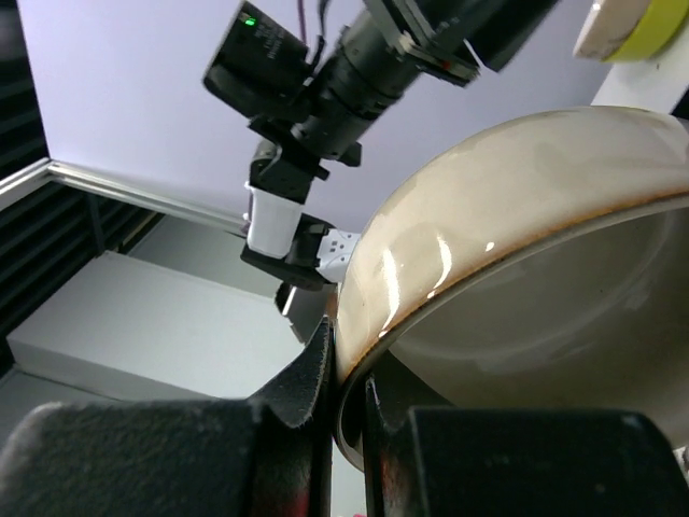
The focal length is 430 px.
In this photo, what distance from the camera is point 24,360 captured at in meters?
2.792

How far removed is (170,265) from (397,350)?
11.188 feet

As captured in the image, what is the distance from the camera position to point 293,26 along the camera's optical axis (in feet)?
2.125

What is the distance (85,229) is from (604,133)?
11.951 ft

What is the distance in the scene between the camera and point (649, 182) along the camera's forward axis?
7.4 centimetres

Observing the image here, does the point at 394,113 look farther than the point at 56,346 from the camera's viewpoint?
No

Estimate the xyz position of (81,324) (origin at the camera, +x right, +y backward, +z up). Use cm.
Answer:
(-181.8, -280.2, -39.8)

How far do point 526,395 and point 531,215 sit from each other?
0.117 metres

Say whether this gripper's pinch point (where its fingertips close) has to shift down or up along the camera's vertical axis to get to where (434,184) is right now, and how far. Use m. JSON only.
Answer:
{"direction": "up", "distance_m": 0.037}

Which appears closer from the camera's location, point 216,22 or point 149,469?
point 149,469

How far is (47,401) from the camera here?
2.748m

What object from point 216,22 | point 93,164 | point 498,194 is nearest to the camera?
point 498,194

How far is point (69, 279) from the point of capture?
3.024 metres

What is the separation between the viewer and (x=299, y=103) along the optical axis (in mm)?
299

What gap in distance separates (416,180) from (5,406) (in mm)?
3546

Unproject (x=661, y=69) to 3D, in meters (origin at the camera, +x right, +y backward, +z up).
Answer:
(0.339, -0.459, 0.215)

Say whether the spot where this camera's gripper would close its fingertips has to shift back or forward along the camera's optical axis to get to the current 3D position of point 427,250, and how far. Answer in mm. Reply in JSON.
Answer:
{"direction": "back", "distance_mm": 62}

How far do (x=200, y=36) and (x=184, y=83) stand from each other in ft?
0.293

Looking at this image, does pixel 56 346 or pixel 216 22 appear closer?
pixel 216 22

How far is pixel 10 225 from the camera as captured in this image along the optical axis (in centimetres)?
260.8

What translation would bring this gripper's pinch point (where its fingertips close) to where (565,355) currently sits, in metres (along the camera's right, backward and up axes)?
(0.086, -0.019, -0.018)

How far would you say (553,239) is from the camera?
0.076m

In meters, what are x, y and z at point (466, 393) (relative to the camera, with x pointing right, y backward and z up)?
(0.045, -0.166, -0.050)

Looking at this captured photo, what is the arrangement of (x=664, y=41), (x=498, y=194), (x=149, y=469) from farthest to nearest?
(x=664, y=41), (x=498, y=194), (x=149, y=469)

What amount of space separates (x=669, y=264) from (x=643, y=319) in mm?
23

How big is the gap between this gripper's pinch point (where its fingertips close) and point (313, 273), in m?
0.441

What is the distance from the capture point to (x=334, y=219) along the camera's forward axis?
86.8cm
